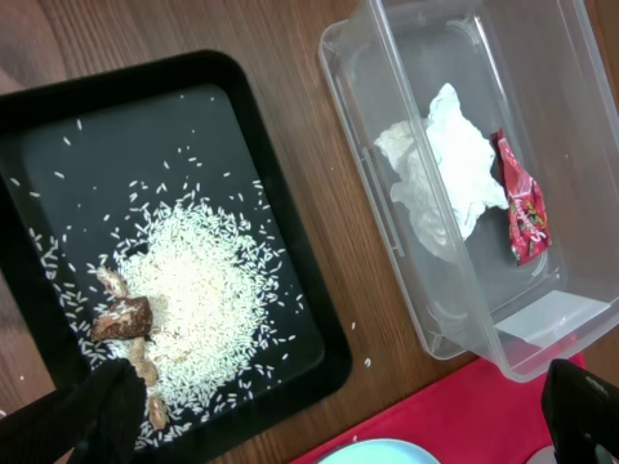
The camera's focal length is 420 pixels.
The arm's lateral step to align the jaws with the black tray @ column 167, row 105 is 14 cm to the left.
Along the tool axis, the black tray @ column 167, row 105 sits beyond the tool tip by 26 cm.
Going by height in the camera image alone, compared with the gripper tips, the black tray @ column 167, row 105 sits higher.
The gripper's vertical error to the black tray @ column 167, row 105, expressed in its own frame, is 2 cm up.
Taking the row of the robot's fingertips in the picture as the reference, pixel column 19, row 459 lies below it.
